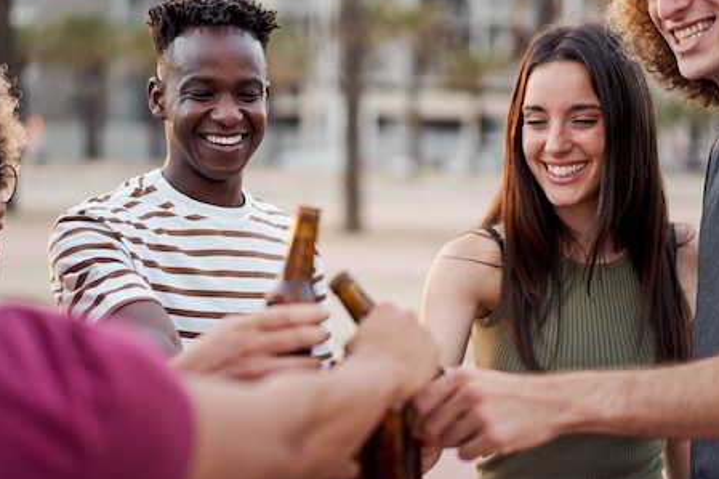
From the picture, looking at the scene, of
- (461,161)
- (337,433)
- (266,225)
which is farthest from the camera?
(461,161)

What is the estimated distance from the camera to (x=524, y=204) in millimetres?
3140

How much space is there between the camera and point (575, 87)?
3.06 m

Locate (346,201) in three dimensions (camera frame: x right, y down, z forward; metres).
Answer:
(-0.27, -0.80, 25.72)

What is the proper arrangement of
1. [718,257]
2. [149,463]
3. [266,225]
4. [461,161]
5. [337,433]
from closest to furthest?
1. [149,463]
2. [337,433]
3. [718,257]
4. [266,225]
5. [461,161]

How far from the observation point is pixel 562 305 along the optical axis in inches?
119

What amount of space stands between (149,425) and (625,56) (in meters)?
2.14

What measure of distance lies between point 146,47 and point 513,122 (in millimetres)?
60577

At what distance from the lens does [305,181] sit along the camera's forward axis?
50.3m

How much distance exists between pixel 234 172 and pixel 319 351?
0.70m

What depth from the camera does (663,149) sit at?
72.7 meters

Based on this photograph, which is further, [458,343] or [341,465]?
[458,343]

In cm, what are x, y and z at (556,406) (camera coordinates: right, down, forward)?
(35, 30, 221)

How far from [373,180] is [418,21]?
10.7m

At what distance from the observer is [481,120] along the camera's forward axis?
3058 inches

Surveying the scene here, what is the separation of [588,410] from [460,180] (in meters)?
54.9

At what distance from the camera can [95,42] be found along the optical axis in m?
62.4

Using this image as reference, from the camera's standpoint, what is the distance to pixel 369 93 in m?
76.3

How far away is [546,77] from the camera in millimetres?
3088

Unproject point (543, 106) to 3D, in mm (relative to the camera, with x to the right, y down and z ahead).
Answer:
(457, -330, 3069)

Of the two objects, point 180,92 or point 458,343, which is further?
point 180,92

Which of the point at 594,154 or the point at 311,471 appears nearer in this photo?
the point at 311,471

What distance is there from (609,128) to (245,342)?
1.49 metres
